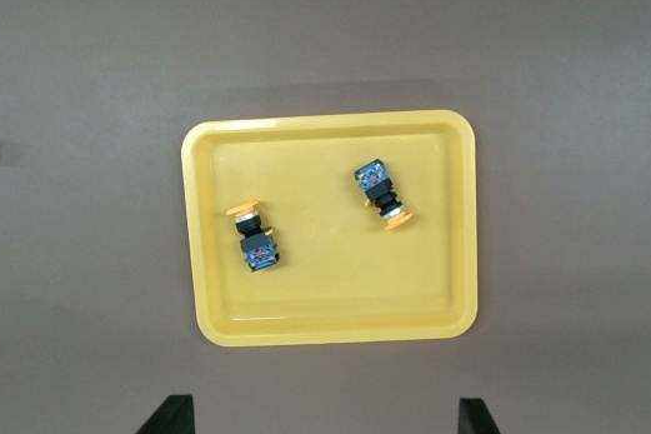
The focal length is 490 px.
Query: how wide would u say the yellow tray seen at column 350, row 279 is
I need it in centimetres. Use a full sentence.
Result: The yellow tray seen at column 350, row 279 is roughly 33 centimetres across.
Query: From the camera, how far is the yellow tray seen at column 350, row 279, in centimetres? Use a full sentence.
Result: Relative to the camera, the yellow tray seen at column 350, row 279 sits at a depth of 60 centimetres.
